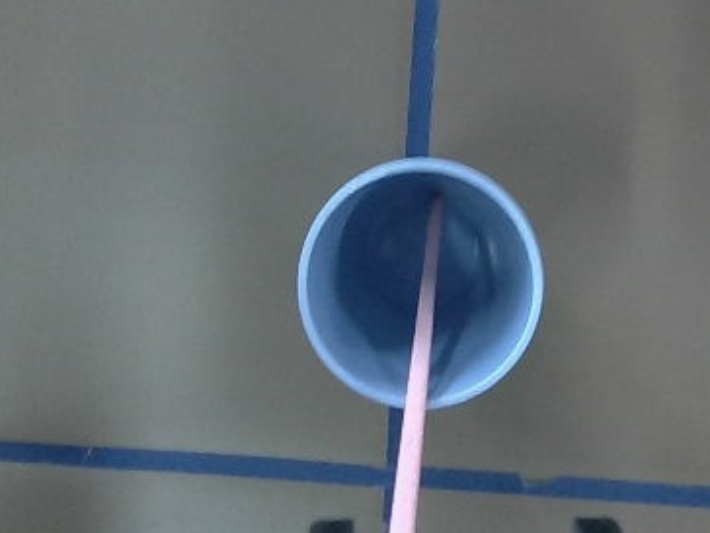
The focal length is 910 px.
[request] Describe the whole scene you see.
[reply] A light blue cup sits on a greyish-brown surface marked with crossing strips of blue tape. A long, thin pink stick extends from the bottom edge of the view into the cup. Two dark, blurry tips, probably your gripper's, show at the bottom edge.
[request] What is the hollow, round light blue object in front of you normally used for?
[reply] Holding drinks
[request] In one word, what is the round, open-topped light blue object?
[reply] Cup
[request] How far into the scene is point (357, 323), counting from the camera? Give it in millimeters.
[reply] 351
